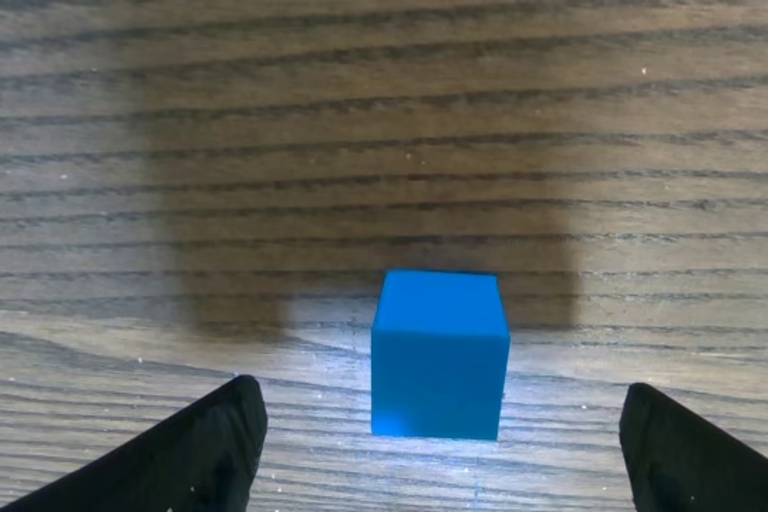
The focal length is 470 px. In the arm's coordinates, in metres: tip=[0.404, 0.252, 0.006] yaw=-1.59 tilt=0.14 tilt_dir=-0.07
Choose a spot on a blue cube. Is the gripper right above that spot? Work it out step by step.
Blue cube: at (440, 357)
Spot straight below the gripper: (441, 403)
Gap right in the image: about 0.000 m
Gap up in the image: about 0.015 m
Image right, in the arm's axes = (cos(yaw), sin(yaw)) = (cos(-1.59), sin(-1.59)) = (-0.019, -1.000)
Image up, in the arm's axes = (-sin(yaw), cos(yaw)) = (1.000, -0.019)
Move = gap right * image right + gap up * image up = 0.000 * (-0.019, -1.000) + 0.015 * (1.000, -0.019) = (0.015, 0.000) m
Target = tip + move = (0.404, 0.252) + (0.015, 0.000) = (0.419, 0.252) m
Distance to move = sqrt(0.015^2 + 0.000^2) = 0.015 m
Lined up (within 0.02 m)? 0.015 < 0.02, so yes
